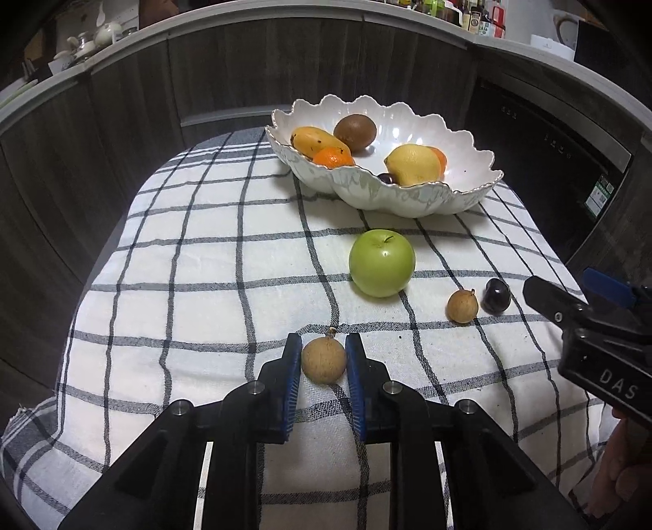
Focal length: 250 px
**In pixel coordinates with the origin at the top-left and y increasing downward, which has the larger y value: the small tan fruit at 322,356 or the green apple?**
The small tan fruit.

**If the photo were rotated a quarter turn counterclockwise, would the white scalloped bowl at 469,177 end up nearer the bottom or top?**
Top.

